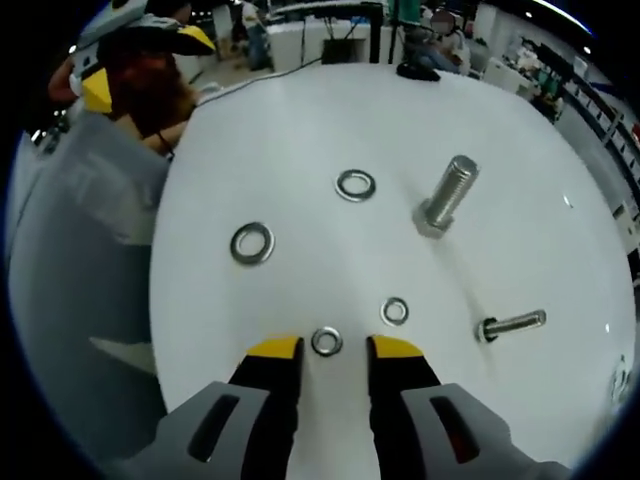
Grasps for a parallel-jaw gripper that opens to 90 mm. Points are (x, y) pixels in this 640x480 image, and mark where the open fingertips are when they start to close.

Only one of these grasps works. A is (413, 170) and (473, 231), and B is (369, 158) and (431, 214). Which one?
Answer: A

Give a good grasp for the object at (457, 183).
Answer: [[427, 171], [470, 222]]

